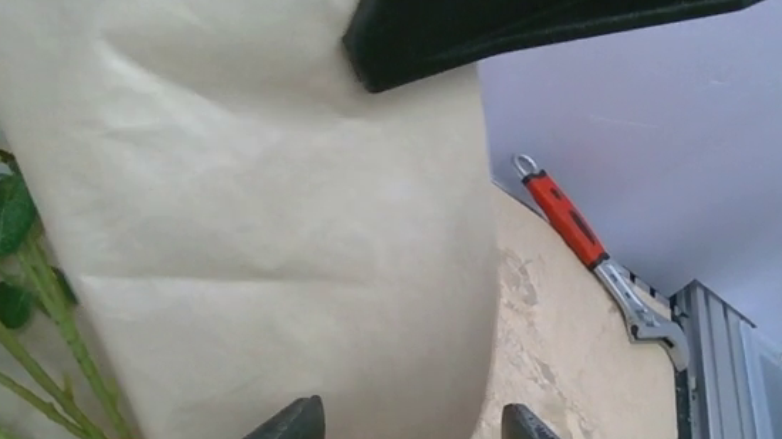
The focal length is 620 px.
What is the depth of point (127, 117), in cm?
13.2
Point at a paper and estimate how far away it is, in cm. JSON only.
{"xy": [268, 213], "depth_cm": 14.0}
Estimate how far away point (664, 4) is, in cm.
11.2
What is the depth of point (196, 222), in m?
0.137
